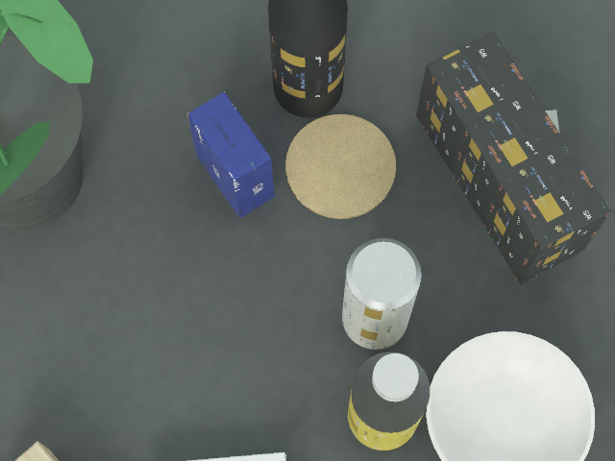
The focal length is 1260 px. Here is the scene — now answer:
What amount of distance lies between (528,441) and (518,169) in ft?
0.698

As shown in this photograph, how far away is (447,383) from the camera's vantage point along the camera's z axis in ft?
3.210

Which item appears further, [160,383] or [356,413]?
[160,383]

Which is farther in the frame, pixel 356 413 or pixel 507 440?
pixel 507 440

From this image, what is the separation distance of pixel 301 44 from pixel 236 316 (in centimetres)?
22.7

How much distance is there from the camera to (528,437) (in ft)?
3.216

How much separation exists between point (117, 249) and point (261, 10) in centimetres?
24.7

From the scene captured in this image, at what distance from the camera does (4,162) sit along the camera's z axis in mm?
857

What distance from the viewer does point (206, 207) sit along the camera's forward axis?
1.044 metres

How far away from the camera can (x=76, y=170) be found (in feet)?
3.221

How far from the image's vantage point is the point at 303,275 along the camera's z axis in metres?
1.026

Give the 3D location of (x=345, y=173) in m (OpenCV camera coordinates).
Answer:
(0.032, -0.048, 1.049)

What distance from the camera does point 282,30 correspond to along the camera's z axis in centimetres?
93.6

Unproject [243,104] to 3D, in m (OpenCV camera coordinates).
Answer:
(-0.054, -0.108, 1.073)

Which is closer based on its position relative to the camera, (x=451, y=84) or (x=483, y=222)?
(x=451, y=84)

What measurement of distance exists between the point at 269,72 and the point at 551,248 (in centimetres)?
29.5

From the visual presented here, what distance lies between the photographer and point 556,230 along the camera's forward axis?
0.932 meters
